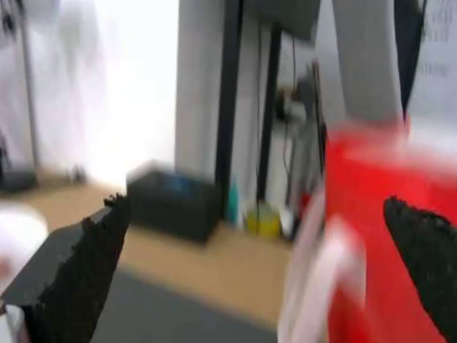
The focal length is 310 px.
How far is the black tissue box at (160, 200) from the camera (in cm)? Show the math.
Physical size ≈ 21.7 cm
Opposite edges: (127, 192), (219, 216)
Size in the image = √((219 − 127)² + (216 − 192)²) = 95 px
Distance from the camera = focal length × physical size / size in the image = 310 × 21.7 / 95 = 70.8 cm
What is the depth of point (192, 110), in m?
0.837
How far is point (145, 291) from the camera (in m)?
0.540
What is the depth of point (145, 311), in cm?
50.4
